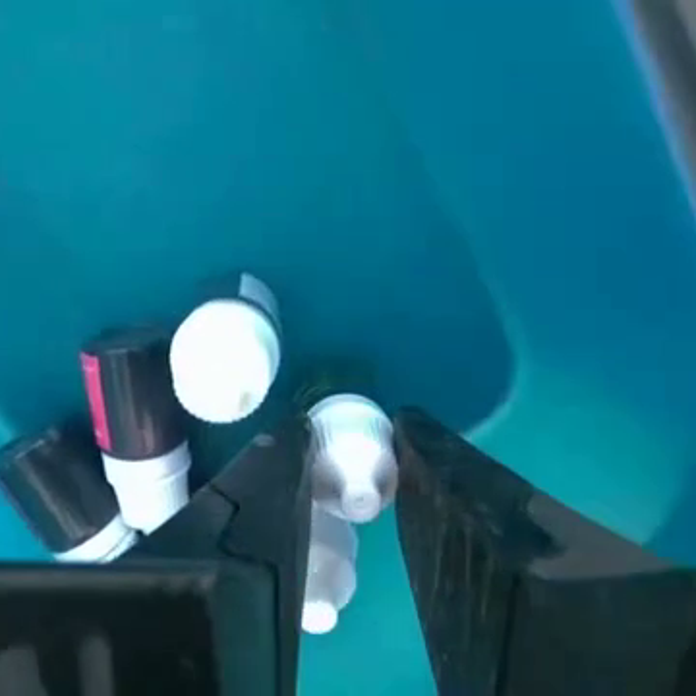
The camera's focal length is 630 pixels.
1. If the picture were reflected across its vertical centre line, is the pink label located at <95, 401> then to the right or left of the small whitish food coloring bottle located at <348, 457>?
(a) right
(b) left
(a) right
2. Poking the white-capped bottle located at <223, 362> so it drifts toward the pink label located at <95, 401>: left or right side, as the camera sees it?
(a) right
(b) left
(a) right
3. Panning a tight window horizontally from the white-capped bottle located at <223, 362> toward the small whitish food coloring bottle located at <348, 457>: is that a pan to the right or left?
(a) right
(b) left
(a) right
